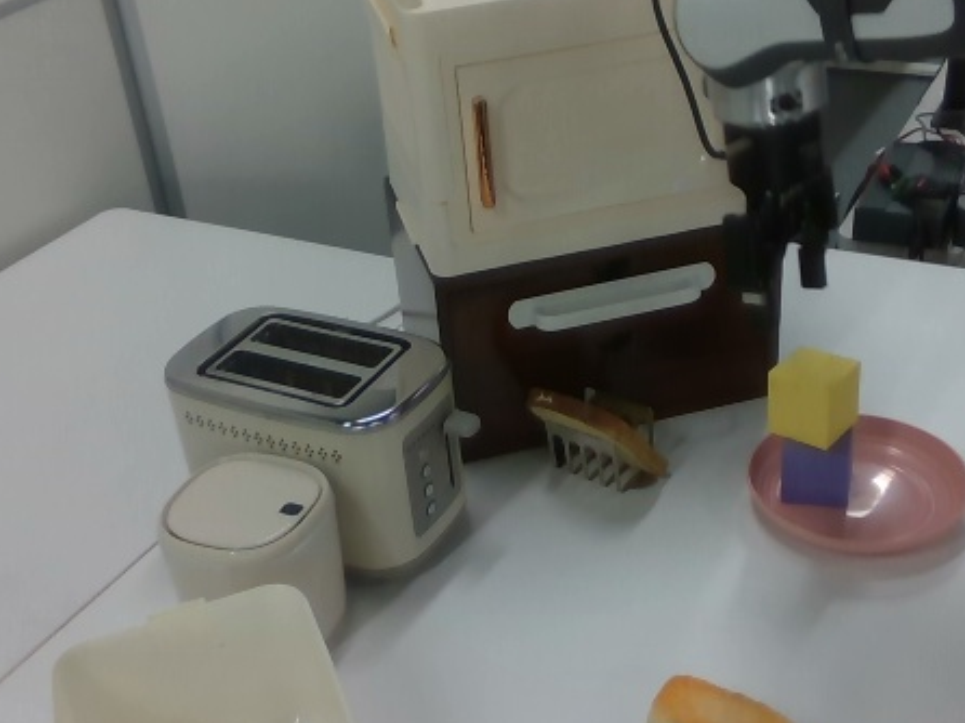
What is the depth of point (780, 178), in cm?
101.2
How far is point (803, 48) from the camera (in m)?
0.821
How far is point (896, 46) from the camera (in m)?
0.773
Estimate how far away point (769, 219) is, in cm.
102.4
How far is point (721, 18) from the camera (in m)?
0.848
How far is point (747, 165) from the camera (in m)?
1.019
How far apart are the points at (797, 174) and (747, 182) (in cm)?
3.8
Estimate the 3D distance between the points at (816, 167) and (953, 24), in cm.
28.2
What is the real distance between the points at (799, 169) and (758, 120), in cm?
5.0
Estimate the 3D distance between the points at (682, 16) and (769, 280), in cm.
24.2
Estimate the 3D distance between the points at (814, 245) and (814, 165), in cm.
10.5
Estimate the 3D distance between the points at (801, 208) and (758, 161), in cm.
7.0
